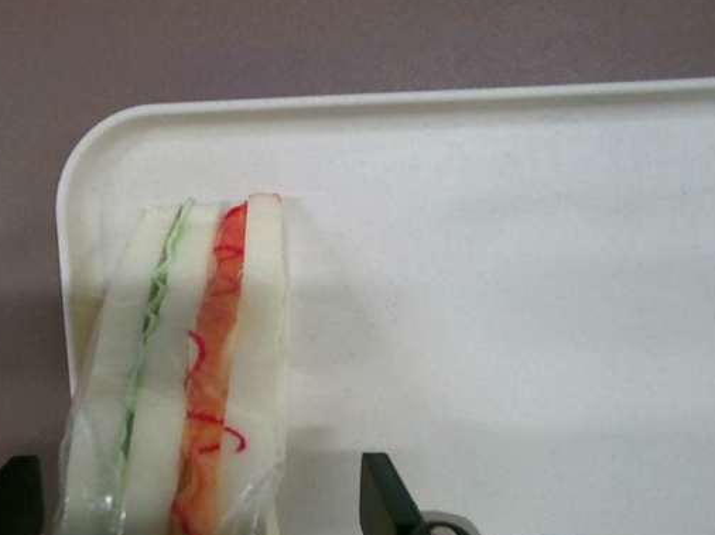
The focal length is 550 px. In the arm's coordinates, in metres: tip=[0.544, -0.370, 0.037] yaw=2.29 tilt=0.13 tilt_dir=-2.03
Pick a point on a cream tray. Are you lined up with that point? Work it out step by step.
Cream tray: at (499, 299)
Going straight down, the gripper lands at: (236, 467)
Offset right in the picture ≈ 0.088 m
Offset up in the picture ≈ 0.047 m
Picture right, in the arm's axes = (cos(yaw), sin(yaw)) = (cos(2.29), sin(2.29)) = (-0.659, 0.752)
Picture up, in the arm's axes = (-sin(yaw), cos(yaw)) = (-0.752, -0.659)
Move = offset right × picture right + offset up × picture up = 0.088 × (-0.659, 0.752) + 0.047 × (-0.752, -0.659) = (-0.093, 0.035) m
Goal = tip + move = (0.544, -0.370) + (-0.093, 0.035) = (0.451, -0.335) m
Length of the move = √((-0.093)² + 0.035²) = 0.099 m
Lined up (within 0.02 m)? 0.099 ≥ 0.02, so no
